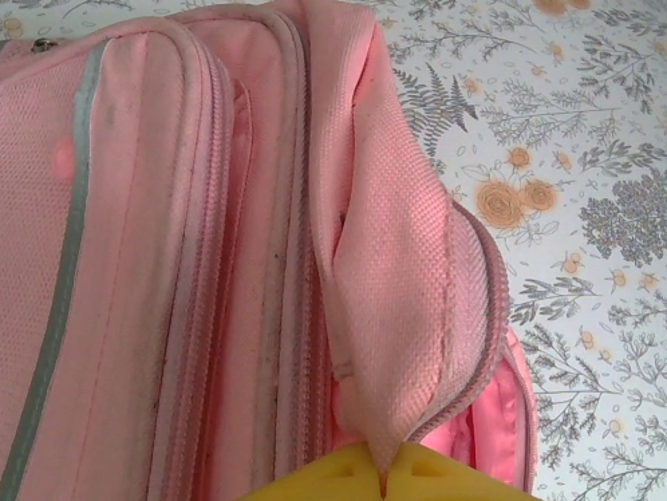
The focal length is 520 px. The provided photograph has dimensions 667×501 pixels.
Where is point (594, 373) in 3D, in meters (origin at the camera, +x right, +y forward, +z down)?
(0.202, 0.385, 0.095)

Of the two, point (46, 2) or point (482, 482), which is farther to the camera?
point (46, 2)

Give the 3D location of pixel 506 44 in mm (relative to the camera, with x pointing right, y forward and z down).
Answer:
(170, 508, -201)

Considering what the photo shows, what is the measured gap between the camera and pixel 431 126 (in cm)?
45.0

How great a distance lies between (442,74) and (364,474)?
453 millimetres

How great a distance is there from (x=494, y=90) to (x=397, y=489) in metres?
0.470

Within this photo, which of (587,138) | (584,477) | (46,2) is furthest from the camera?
(587,138)

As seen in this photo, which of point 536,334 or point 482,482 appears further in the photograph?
point 536,334

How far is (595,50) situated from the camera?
0.531 m

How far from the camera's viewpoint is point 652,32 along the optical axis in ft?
1.843

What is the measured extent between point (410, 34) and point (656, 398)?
0.380 meters

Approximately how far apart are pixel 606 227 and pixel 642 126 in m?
0.135

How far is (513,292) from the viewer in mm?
401

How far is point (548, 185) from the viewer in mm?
449

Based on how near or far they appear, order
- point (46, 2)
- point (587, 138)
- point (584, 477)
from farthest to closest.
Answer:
point (587, 138) → point (46, 2) → point (584, 477)

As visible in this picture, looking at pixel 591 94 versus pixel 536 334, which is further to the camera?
pixel 591 94

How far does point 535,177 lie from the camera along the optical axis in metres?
0.449

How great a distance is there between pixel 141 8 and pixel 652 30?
0.527 meters

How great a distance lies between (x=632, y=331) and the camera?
40.7cm

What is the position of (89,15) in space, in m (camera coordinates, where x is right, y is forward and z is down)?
(-0.189, 0.428, -0.182)

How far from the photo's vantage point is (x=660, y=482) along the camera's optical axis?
36.0 cm

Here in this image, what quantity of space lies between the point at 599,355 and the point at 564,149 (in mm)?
192

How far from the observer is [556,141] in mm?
470
